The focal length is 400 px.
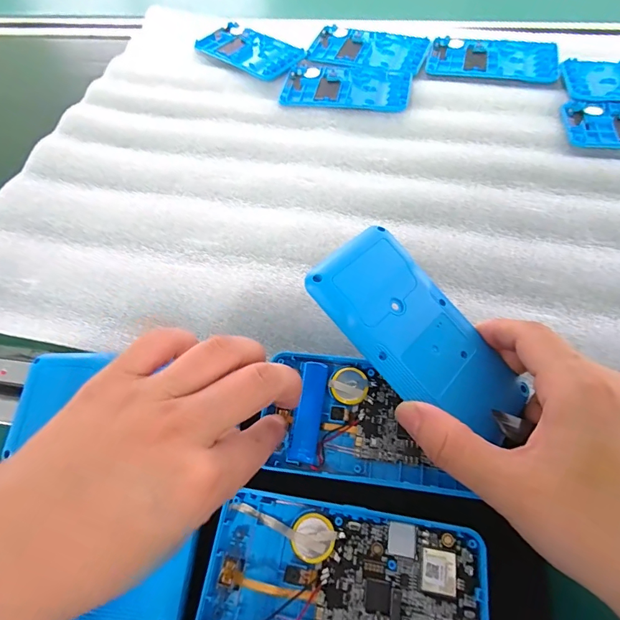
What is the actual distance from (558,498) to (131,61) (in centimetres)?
50.6

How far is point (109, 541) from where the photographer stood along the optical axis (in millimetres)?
127

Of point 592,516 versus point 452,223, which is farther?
point 452,223

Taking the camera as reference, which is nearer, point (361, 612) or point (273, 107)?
point (361, 612)

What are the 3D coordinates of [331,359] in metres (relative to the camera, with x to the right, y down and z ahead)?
(0.012, 0.027, 0.221)

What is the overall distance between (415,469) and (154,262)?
0.219 meters

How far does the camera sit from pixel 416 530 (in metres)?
0.187

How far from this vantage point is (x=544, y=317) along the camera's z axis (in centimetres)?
25.2

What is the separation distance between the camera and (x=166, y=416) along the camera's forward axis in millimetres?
144

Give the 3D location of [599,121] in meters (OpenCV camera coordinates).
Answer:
(0.240, -0.157, 0.332)

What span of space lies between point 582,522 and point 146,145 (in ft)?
1.292

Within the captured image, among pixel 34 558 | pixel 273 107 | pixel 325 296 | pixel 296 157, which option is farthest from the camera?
pixel 273 107

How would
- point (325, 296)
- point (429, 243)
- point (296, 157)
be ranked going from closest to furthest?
point (325, 296) < point (429, 243) < point (296, 157)

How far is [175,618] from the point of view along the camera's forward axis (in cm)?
17.2

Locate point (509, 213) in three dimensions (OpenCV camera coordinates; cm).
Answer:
(14.7, -7.1, 29.4)

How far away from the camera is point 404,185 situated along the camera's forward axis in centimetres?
31.1

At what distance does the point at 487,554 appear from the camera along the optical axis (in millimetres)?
177

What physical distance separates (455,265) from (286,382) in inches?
6.37

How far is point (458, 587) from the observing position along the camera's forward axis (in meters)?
0.176

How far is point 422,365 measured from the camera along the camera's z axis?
0.626 ft

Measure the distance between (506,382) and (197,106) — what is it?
36.1 cm

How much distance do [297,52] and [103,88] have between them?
0.641 feet

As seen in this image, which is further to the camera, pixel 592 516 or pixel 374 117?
pixel 374 117
